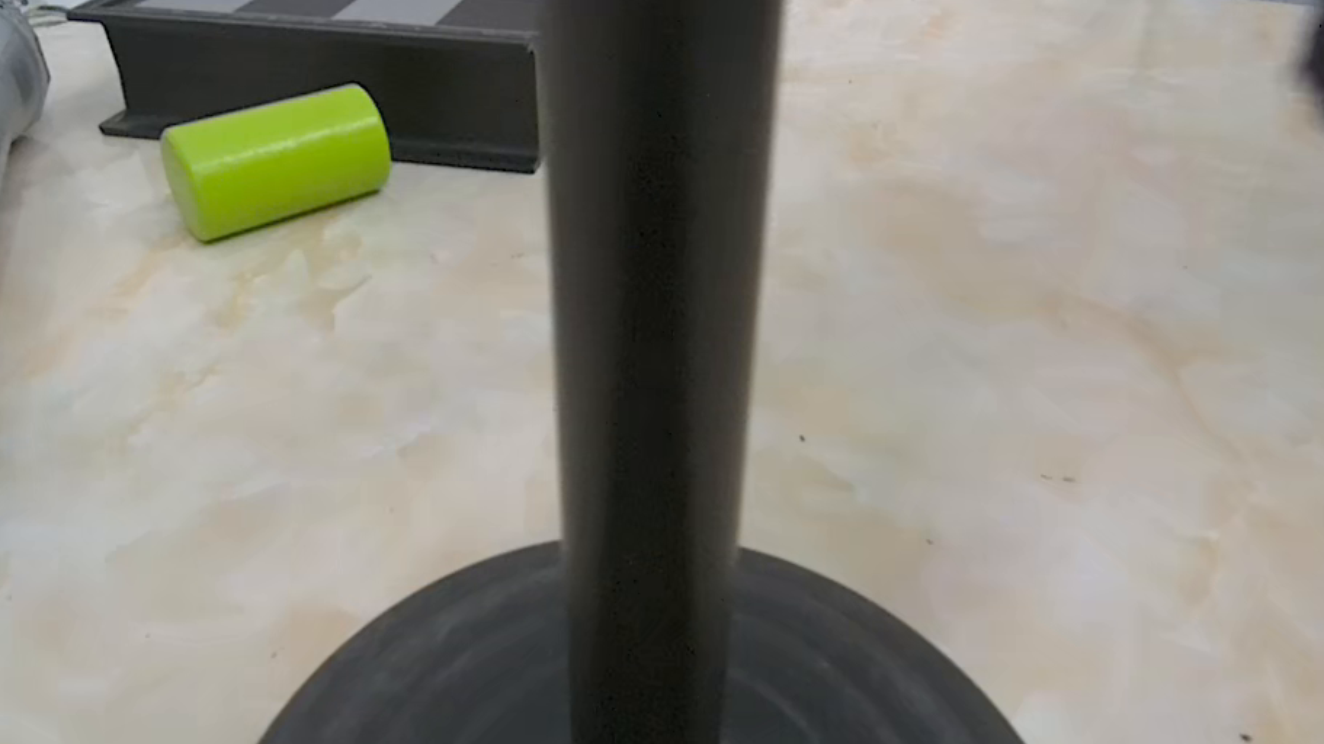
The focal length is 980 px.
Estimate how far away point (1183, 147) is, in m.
0.325
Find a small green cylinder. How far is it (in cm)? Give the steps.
Pixel: (301, 153)
Edge pixels: (172, 189), (383, 125)
Apparent size = sqrt((383 - 172)^2 + (189 - 125)^2) = 220 px
Physical size: about 6.0 cm
Depth = focal length * physical size / apparent size = 980 * 6.0 / 220 = 26.7 cm
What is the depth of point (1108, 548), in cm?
18.1
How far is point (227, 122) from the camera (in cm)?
27.2
